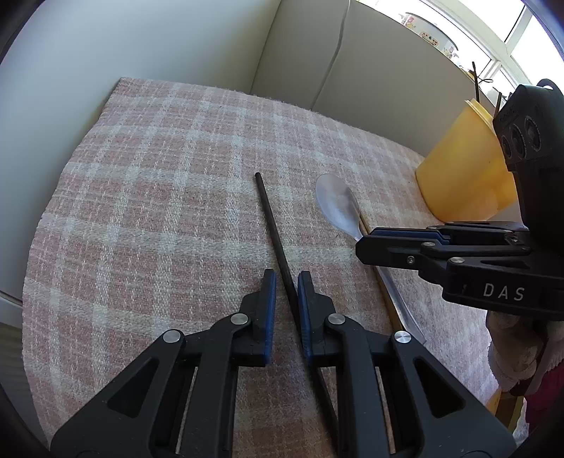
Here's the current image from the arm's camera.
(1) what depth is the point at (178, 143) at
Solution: 5.9 inches
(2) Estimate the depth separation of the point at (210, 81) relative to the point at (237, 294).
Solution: 7.5 inches
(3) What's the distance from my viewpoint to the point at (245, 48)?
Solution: 12.2 inches
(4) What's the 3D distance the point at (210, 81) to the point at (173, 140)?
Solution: 9.4 inches
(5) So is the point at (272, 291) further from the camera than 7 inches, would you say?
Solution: No
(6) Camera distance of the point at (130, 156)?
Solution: 5.1 inches
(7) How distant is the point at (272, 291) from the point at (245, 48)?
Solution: 16.7 inches
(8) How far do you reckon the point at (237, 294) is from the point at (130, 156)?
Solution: 5.0 inches
